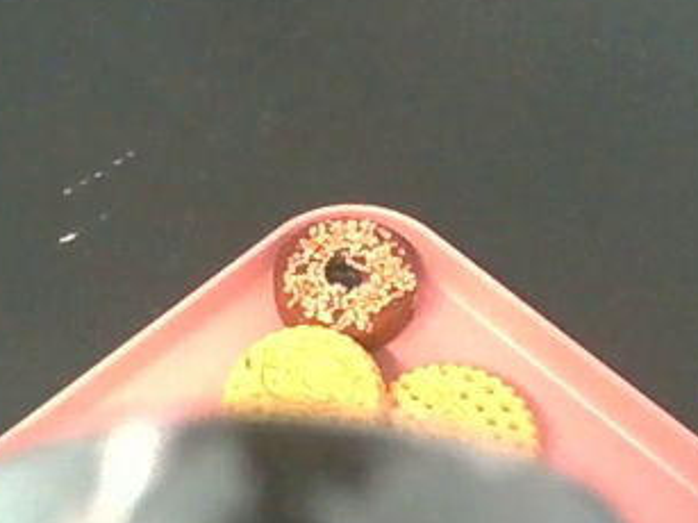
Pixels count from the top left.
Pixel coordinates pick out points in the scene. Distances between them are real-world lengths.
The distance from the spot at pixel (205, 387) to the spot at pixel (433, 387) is 0.067 m.
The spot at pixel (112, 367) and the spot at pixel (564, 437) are 0.132 m apart.
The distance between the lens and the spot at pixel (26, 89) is 0.368 m.
